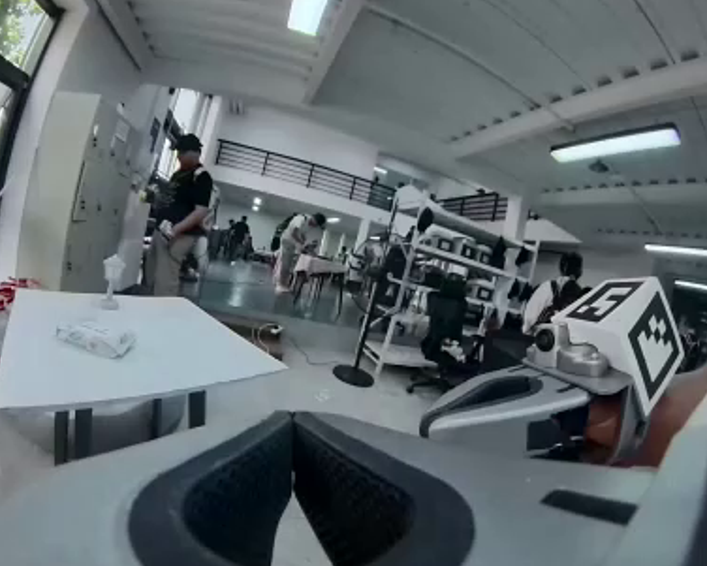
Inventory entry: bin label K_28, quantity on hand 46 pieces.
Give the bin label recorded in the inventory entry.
The bin label recorded is K_28.
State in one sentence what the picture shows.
The picture shows a gripper's view of a busy workshop-like room with a white table, shelving, several people and a second device bearing a marker cube.
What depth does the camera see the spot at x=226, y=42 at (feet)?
6.7ft, roughly.
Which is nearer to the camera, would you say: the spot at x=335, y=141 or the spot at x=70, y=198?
The spot at x=70, y=198 is nearer.
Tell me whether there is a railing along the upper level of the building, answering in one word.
Yes
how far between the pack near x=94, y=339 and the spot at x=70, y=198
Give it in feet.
It comes to 5.3ft.
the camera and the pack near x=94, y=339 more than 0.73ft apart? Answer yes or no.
yes
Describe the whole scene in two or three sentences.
A wrist or hand-held gripper with dark, textured fingers looks out over a large indoor workspace with a white table on the left holding a soft white packet and a small pale object. Behind it are lockers, metal shelving, a stand with a round black base and an office chair, with several people standing or working around the room. On the right is another gripper-like device with a cube carrying black-and-white square markers.
